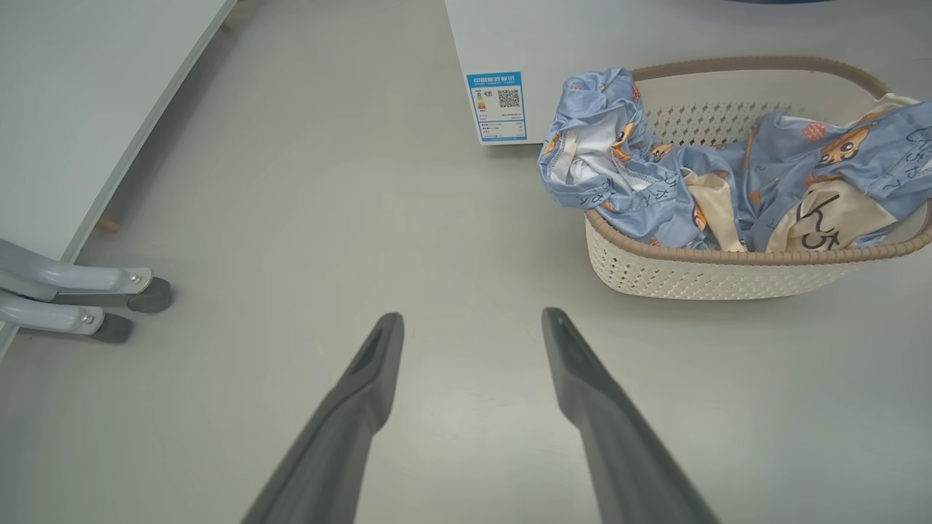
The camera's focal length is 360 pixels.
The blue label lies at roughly 464 mm from the camera.
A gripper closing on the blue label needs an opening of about 65 mm.
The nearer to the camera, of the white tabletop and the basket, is the basket.
